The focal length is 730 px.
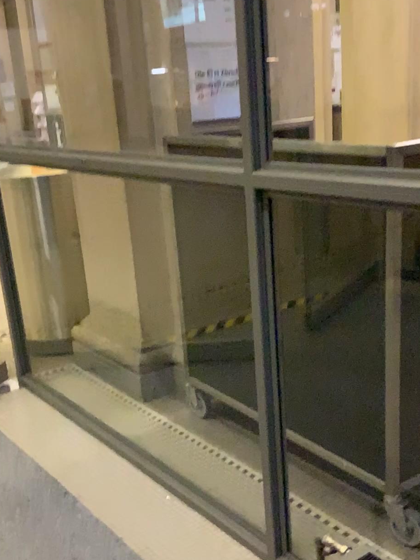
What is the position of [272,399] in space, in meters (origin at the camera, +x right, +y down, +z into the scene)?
(0.19, 0.36, 2.15)

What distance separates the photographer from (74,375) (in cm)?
370

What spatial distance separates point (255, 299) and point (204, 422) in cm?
114

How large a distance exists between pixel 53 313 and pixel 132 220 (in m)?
0.88

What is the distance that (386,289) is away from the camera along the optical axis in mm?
1985

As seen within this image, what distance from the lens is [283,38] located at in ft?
12.2

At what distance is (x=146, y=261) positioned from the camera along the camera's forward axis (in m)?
3.36

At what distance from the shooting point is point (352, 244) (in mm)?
2120

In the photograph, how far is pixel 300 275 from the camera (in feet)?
7.69

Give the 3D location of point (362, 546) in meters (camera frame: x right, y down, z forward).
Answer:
(0.37, 0.65, 1.74)

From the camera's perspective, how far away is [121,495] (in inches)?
99.3

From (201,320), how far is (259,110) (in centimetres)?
131

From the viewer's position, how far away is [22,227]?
3890 mm

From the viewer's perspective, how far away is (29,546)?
2.26m

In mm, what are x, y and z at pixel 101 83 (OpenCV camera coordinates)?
(-475, -861, 3266)

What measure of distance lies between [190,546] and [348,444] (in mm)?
594

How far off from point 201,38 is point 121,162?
25.7 inches

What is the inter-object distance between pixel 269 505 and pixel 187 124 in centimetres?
171
